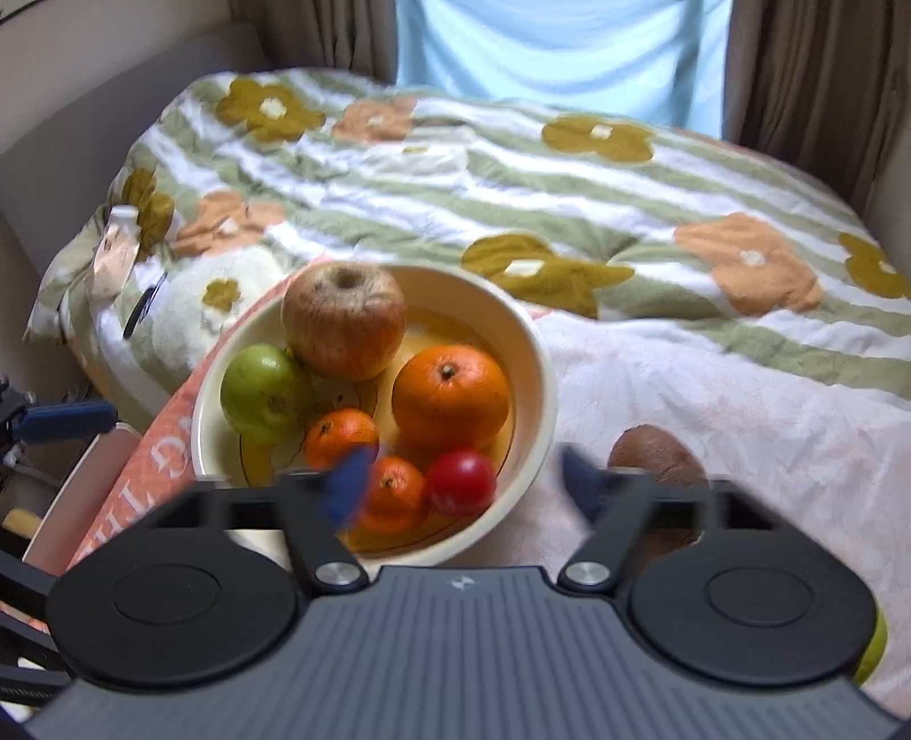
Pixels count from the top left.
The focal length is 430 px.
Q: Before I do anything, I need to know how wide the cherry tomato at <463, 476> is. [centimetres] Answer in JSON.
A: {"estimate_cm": 3.1}
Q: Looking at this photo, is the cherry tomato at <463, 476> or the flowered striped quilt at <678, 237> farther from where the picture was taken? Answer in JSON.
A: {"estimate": "flowered striped quilt"}
